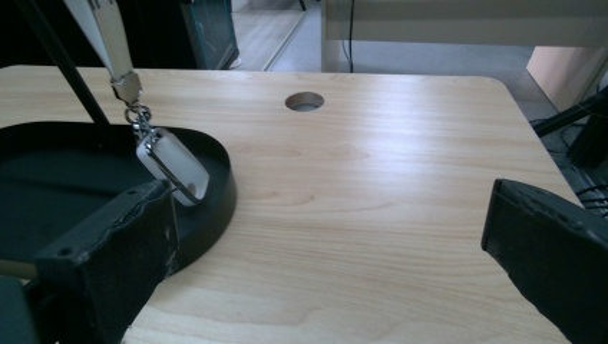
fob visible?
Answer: yes
